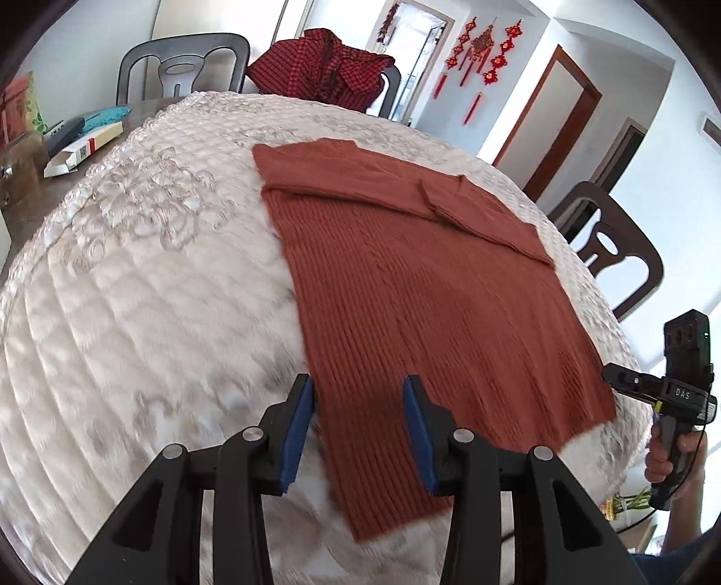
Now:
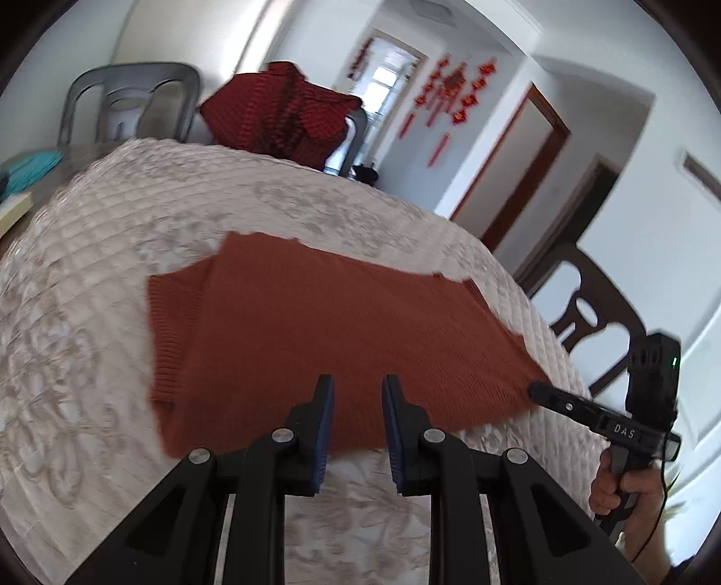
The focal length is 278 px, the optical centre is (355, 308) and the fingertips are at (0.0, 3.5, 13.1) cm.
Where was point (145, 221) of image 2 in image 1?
[235, 130]
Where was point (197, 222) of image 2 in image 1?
[276, 131]
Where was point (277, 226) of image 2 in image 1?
[336, 136]
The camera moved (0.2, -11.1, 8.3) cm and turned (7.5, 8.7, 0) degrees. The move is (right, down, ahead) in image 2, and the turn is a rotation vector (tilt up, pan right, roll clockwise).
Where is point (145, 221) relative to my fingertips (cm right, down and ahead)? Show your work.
In image 1: (235, 130)
Lens distortion: too large to triangulate
Estimated depth: about 19.9 cm
Right of the camera: about -20.1 cm
Down from the camera: about -8.4 cm
Offset = (right, down, depth) - fingertips = (-20.1, -8.4, 19.9) - (0.0, 3.5, 13.1) = (-20.1, -11.9, 6.8) cm
Would the fingertips close on that exact spot? no
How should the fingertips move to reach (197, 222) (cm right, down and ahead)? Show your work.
In image 1: (276, 131)
Lens distortion: too large to triangulate
Estimated depth: about 23.2 cm
Right of the camera: about -15.6 cm
Down from the camera: about -8.5 cm
Offset = (right, down, depth) - fingertips = (-15.6, -8.5, 23.2) - (0.0, 3.5, 13.1) = (-15.6, -12.0, 10.1) cm
Would the fingertips close on that exact spot? no
